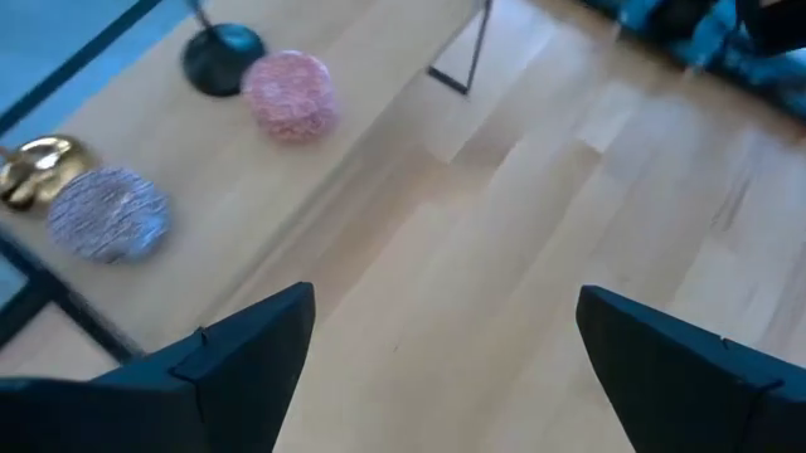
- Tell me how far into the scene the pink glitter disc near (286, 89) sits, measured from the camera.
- about 0.281 m
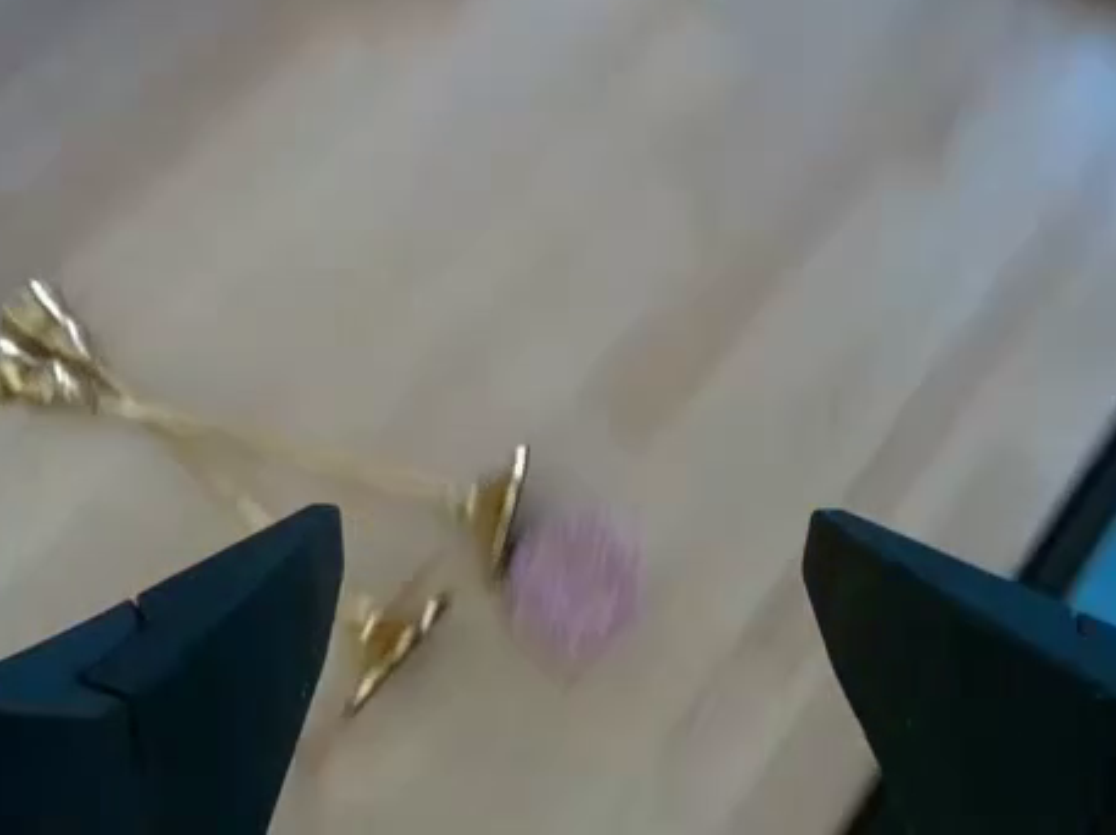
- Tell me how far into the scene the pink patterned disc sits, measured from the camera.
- about 0.345 m
